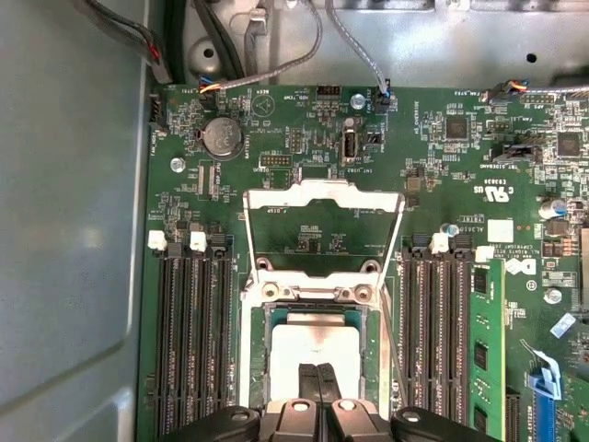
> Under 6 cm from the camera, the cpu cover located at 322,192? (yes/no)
no
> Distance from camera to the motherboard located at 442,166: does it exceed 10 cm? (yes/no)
yes
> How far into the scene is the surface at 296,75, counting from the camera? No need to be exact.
21 cm
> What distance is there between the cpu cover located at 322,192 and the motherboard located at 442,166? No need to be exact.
9 cm
